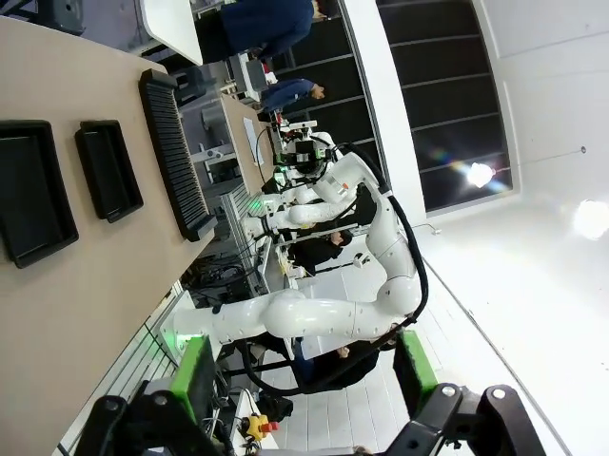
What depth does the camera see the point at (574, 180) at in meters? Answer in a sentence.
The point at (574, 180) sits 4.01 m from the camera.
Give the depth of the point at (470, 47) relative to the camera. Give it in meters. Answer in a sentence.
The depth at the point at (470, 47) is 5.01 m.
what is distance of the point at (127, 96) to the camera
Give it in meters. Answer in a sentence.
The camera sees the point at (127, 96) at a depth of 0.71 m.
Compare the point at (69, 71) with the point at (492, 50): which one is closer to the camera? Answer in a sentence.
Of the point at (69, 71) and the point at (492, 50), the lower depth value goes to the point at (69, 71).
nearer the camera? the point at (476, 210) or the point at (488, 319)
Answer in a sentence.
Comparing the point at (476, 210) and the point at (488, 319), the smaller distance from the camera belongs to the point at (488, 319).
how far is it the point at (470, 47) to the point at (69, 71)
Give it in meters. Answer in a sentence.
The vector from the point at (470, 47) to the point at (69, 71) has a length of 6.42 m.
